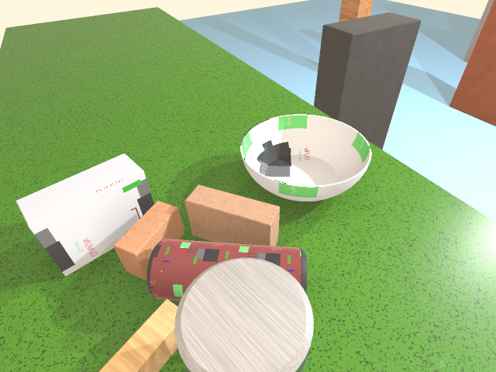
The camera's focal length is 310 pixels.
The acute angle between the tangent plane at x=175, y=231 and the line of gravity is 0 degrees.
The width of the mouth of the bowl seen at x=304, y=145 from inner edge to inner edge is 6.1 in.
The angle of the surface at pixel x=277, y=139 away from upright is 36 degrees.
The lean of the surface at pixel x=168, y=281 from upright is 34 degrees.
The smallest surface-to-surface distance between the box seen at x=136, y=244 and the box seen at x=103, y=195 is 0.5 in.
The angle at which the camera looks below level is 41 degrees.
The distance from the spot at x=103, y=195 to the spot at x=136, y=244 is 2.3 in.
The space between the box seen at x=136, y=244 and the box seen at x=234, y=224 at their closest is 0.4 in.
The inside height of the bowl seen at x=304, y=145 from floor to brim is 1.9 in.
